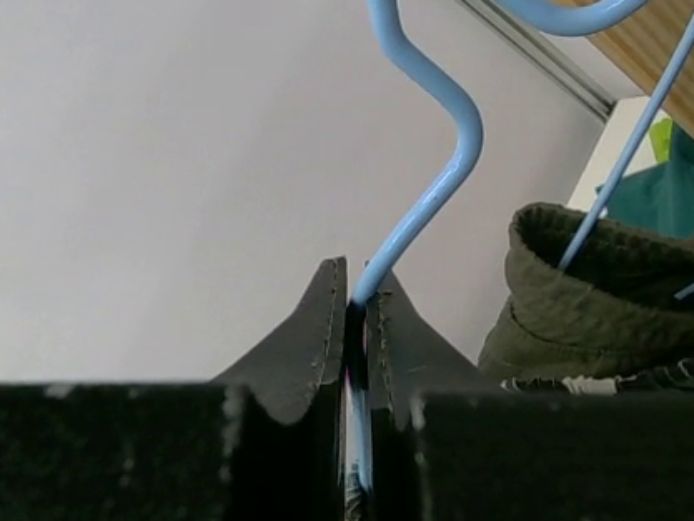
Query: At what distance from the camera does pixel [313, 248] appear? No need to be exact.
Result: 87 cm.
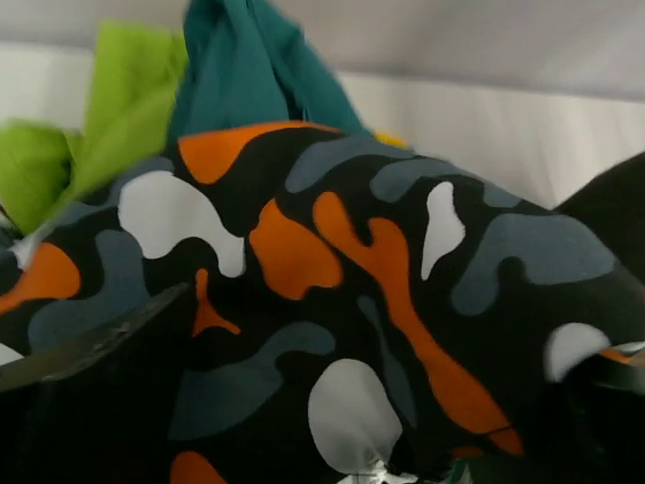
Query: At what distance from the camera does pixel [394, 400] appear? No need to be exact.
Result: 12 cm.
